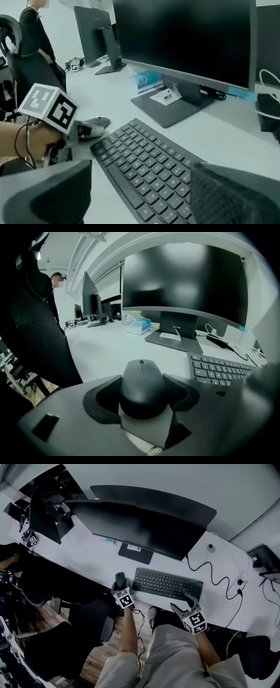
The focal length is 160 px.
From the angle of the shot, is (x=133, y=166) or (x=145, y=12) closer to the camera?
(x=133, y=166)

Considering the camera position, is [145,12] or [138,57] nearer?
[145,12]

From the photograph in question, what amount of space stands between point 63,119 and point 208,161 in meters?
0.27

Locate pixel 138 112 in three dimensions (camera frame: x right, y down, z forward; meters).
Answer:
(-0.003, 0.002, 0.476)

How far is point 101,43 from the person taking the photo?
967 millimetres

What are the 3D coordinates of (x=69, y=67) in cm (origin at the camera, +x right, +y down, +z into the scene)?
(-66.0, -40.3, 136.8)

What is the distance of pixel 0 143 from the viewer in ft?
0.75

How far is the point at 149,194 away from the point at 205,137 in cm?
17.1

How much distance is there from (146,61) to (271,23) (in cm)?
38.2

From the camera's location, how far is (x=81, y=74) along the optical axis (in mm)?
1168

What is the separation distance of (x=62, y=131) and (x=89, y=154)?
103mm

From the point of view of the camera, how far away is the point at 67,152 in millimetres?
322

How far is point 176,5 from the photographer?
0.26 meters

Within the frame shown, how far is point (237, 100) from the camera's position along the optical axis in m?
0.41

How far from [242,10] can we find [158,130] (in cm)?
30.0

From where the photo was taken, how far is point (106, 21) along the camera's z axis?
106.3 centimetres

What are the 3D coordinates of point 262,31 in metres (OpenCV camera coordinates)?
(0.359, -0.221, 0.352)

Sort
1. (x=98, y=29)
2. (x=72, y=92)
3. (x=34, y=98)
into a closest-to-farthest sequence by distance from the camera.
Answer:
1. (x=34, y=98)
2. (x=72, y=92)
3. (x=98, y=29)

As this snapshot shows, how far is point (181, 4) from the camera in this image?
246mm

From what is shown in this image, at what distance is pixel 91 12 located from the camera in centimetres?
84.7

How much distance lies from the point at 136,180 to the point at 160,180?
0.04 meters

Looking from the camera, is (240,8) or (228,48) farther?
(228,48)

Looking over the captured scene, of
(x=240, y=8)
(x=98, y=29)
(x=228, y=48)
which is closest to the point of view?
(x=240, y=8)
